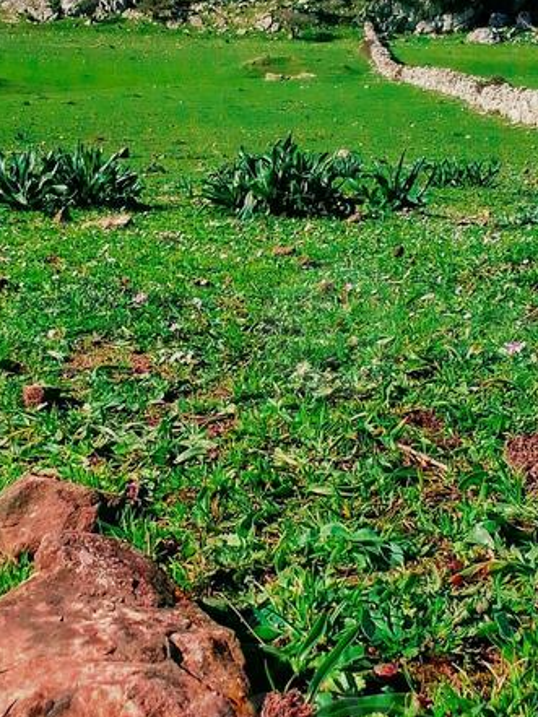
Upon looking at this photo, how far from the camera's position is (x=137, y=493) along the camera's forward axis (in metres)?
4.34

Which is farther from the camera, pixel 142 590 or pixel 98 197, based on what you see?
pixel 98 197

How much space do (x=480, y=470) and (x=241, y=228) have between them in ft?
23.1

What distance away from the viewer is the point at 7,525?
12.5 feet

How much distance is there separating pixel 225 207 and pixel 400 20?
64978 millimetres

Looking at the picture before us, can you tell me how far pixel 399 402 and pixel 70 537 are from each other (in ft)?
7.86

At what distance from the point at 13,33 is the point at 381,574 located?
213 ft

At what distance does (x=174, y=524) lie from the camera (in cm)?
411

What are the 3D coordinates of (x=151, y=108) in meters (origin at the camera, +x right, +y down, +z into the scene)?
(-3.53, -7.55, 30.34)

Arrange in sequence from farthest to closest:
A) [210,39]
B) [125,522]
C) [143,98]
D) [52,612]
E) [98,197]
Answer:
[210,39], [143,98], [98,197], [125,522], [52,612]

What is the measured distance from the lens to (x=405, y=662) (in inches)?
129

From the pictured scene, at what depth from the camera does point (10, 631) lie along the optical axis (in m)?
2.93

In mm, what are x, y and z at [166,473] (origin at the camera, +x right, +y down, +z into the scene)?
(-464, 520, 4560)

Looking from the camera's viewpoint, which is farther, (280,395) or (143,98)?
(143,98)

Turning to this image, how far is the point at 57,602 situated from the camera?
306 centimetres

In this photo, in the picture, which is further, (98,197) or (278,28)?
(278,28)

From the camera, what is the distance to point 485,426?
506cm

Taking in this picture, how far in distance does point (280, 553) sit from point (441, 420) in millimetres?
1599

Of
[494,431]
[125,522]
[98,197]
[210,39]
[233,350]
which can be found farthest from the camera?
[210,39]

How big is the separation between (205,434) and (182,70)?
41.5 m

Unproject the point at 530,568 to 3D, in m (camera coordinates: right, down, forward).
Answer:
(0.98, 0.78, 3.80)

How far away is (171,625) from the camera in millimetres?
3027

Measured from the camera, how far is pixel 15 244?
33.5ft
